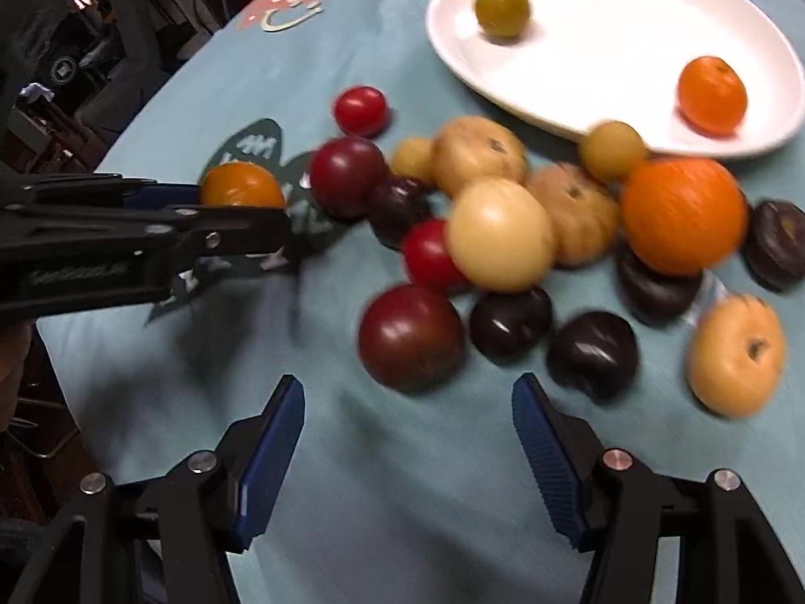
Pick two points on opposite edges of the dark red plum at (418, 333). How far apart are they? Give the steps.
Actual size ≈ 3.8 cm
Edges: (365, 369), (455, 309)
Size in the image = √((455 − 365)² + (369 − 309)²) = 108 px
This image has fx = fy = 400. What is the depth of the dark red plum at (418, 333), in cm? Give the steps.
Depth = focal length × actual size / size in the image = 400 × 3.8 / 108 = 14.1 cm
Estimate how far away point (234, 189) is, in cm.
14.7
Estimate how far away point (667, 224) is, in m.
0.106
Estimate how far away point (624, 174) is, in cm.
12.8
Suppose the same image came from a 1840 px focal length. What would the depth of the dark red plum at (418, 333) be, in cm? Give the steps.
Depth = focal length × actual size / size in the image = 1840 × 3.8 / 108 = 64.7 cm
